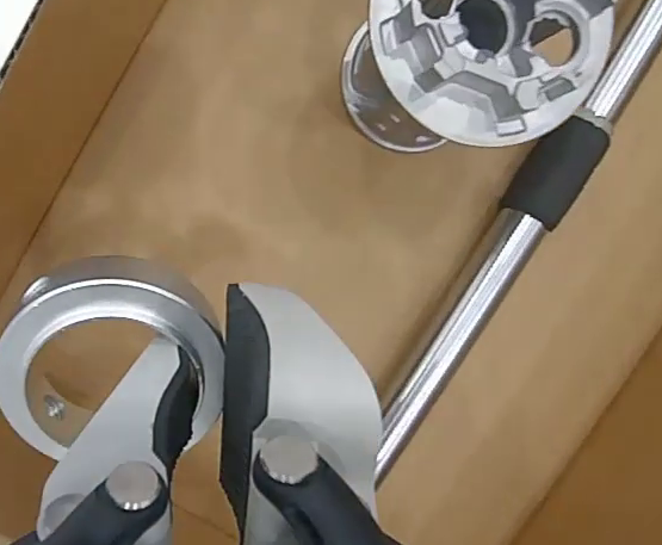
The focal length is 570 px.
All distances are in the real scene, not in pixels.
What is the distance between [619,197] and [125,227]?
165 mm

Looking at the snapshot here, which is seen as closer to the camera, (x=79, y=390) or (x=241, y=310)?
(x=241, y=310)

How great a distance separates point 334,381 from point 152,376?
1.34 inches

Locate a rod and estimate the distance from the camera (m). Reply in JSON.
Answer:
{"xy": [626, 53], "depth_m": 0.204}

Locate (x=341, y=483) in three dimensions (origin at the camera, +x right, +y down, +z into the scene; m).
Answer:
(0.001, 0.031, 0.083)

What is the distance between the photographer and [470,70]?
134mm

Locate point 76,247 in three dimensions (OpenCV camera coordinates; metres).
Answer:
(-0.082, -0.008, 0.173)

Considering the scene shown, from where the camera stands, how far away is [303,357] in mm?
98

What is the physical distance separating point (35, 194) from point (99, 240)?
25 millimetres

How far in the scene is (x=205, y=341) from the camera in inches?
4.41

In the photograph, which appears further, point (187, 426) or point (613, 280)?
point (613, 280)

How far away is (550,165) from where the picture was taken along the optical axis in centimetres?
19.5

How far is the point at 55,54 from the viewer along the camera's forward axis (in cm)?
12.8

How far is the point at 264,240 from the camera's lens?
0.185 m

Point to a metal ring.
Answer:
(106, 277)

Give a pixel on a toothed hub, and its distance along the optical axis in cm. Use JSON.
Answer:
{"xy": [527, 85], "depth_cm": 13.8}

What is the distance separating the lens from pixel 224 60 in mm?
179

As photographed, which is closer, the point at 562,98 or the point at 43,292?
the point at 43,292

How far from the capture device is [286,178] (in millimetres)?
185

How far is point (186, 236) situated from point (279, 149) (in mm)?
41
